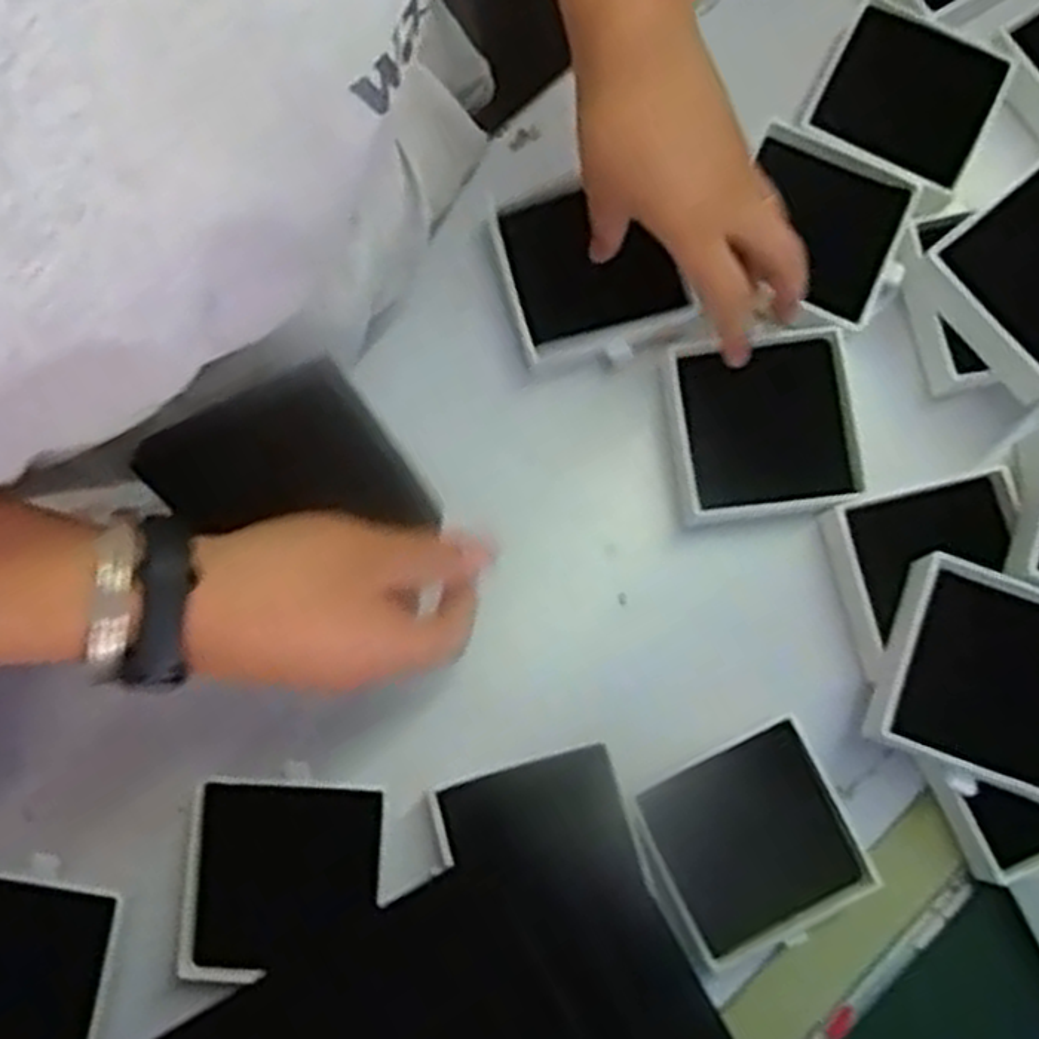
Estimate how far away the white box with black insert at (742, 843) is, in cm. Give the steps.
Endpoints: (703, 759), (795, 931)
True size ≈ 9.1 cm
Size in the image = sqrt((795 - 703)^2 + (931 - 759)^2) = 195 px
Focal length ≈ 1130 px
Distance from the camera = focal length * true size / size in the image = 1130 * 9.1 / 195 = 52.7 cm
